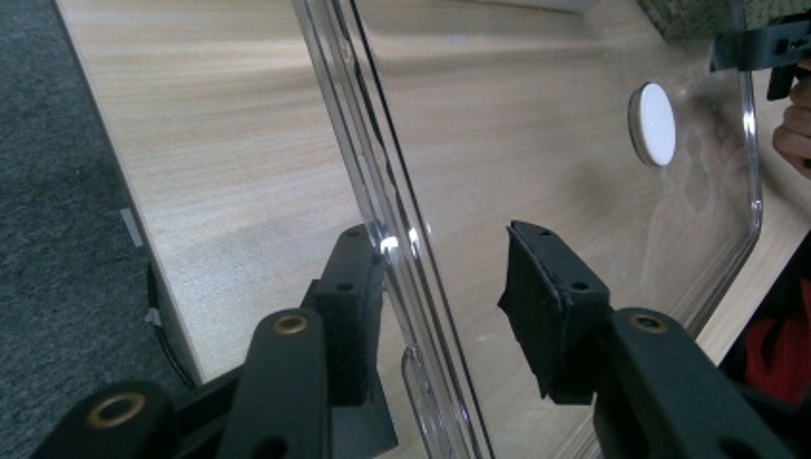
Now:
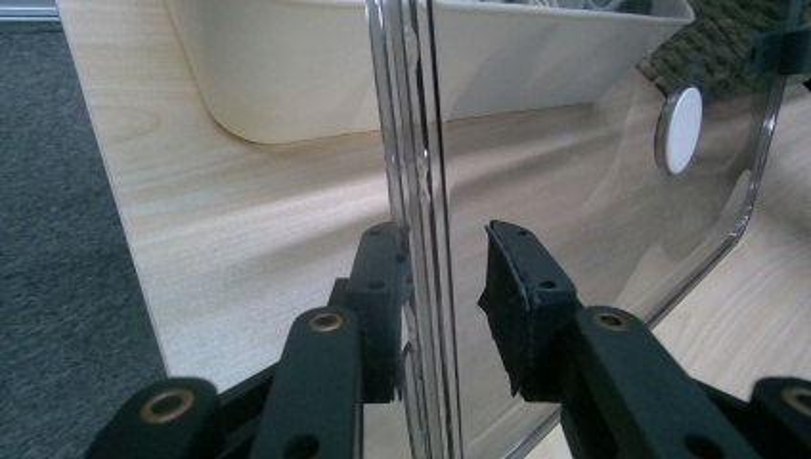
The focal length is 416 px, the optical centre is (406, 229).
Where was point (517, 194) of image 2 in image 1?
[514, 80]
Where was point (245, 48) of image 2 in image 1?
out of view
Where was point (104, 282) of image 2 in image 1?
[38, 211]
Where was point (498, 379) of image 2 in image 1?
[498, 247]
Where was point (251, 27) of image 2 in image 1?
out of view
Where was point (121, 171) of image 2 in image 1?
out of view
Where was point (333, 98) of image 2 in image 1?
out of view
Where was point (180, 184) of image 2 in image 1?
out of view
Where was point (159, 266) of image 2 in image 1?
[118, 82]
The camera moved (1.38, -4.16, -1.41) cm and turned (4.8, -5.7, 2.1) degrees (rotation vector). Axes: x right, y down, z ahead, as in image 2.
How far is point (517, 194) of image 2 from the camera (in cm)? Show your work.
Match in image 1: (514, 80)
Lens distortion: small
Without the rotation = (514, 80) rotated by (-4.8, 5.7, -2.1) degrees = (551, 110)
Shift in y = 110 - 194 = -84 px
Pixels from centre = 110 - 229 = -119 px
Depth = (focal length * move down - pixels from centre * move ahead) / shift = (416 * (-4.16) - (-119) * (-1.41)) / (-84) = (-1730.56 - 167.79) / (-84) = -1898.35 / (-84) = 22.6 cm
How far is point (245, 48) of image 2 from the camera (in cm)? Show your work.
Match in image 1: out of view, so can't triangulate
Estimated depth: about 13.2 cm
